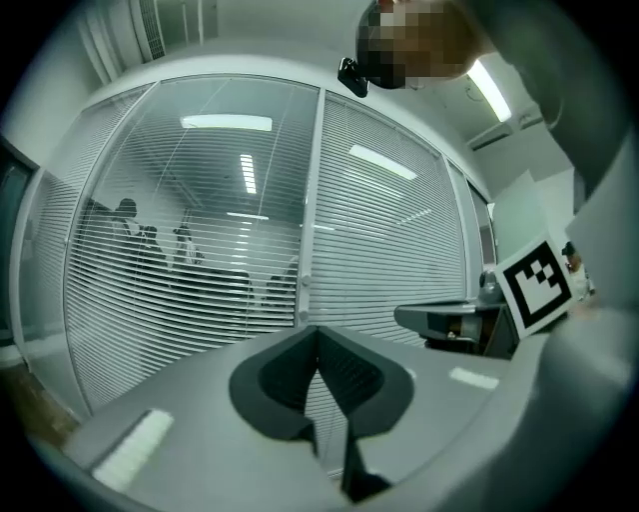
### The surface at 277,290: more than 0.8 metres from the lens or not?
no

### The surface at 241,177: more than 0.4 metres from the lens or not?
yes

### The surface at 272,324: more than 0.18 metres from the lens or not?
yes

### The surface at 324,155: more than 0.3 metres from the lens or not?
yes

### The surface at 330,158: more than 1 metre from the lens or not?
no

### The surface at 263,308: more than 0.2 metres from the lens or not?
yes

